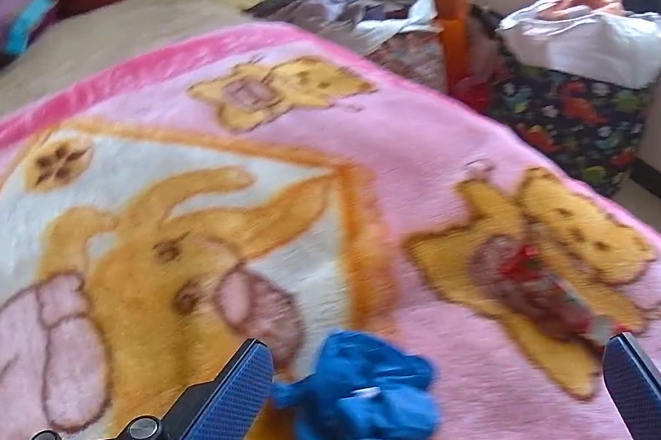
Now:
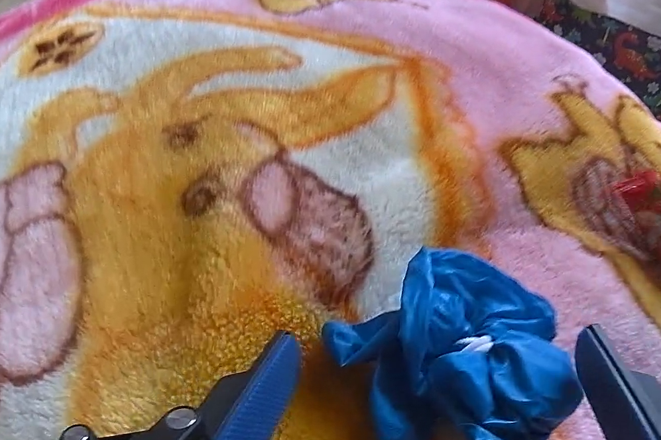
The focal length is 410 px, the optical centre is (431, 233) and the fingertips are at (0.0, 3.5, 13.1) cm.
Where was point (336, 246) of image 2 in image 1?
[278, 332]
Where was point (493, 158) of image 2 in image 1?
[399, 252]
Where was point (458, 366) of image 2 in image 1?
[348, 406]
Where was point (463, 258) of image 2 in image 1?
[359, 336]
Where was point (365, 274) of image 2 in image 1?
[298, 350]
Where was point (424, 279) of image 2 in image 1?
[330, 351]
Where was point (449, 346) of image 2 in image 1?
[346, 394]
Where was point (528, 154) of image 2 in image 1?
[428, 245]
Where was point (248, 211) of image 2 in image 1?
[220, 310]
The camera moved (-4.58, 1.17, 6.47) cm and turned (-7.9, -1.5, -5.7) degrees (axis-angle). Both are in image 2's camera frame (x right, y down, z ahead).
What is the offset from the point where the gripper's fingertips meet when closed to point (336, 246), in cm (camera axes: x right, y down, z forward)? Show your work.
Match in image 1: (278, 332)
Lens distortion: too large to triangulate
Estimated depth ≈ 14.7 cm
Right of the camera = (x - centre x) * depth / focal length = (336 - 431) * 14.7 / 410 = -3.4 cm
Down from the camera = (y - centre y) * depth / focal length = (246 - 233) * 14.7 / 410 = 0.5 cm
Offset = (right, down, depth) - fingertips = (-3.4, 0.5, 14.7) - (0.0, 3.5, 13.1) = (-3.4, -3.0, 1.6) cm
Would closing now pinch that exact spot? no
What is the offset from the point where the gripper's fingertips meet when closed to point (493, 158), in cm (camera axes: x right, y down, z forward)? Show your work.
Match in image 1: (399, 252)
Lens distortion: small
With the camera's turn undone = (399, 252) rotated by (7.9, 1.5, 5.7) degrees = (411, 193)
Disparity in x = 411 - 493 = -82 px
Pixels from centre = 411 - 431 = -20 px
Depth = (focal length * move right - pixels from centre * move ahead) / disparity = (410 * (-4.58) - (-20) * 6.47) / (-82) = (-1877.8 - (-129.4)) / (-82) = -1748.4 / (-82) = 21.3 cm
Right of the camera = (x - centre x) * depth / focal length = (493 - 431) * 21.3 / 410 = 3.2 cm
Down from the camera = (y - centre y) * depth / focal length = (158 - 233) * 21.3 / 410 = -3.9 cm
Offset = (right, down, depth) - fingertips = (3.2, -3.9, 21.3) - (0.0, 3.5, 13.1) = (3.2, -7.4, 8.2) cm
Would closing now pinch that exact spot? no
